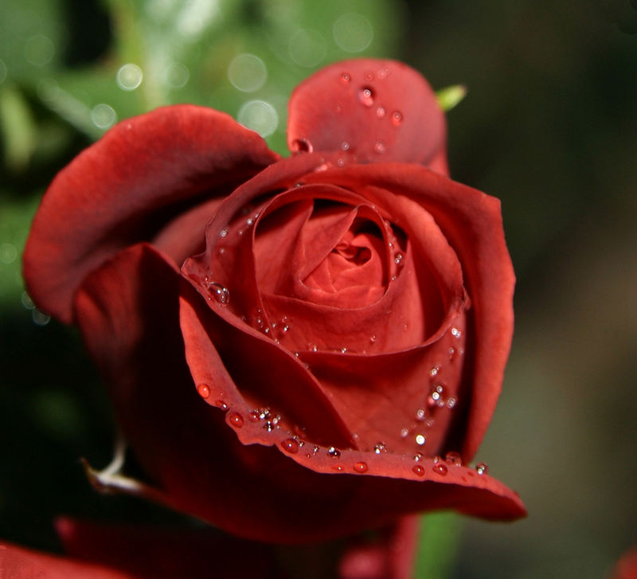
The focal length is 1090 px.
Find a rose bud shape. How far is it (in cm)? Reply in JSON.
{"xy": [291, 307], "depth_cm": 12.9}
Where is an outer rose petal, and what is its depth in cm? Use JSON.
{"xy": [478, 271], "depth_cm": 13.6}
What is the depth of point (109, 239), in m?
0.15
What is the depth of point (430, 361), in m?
0.14
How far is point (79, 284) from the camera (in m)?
0.15
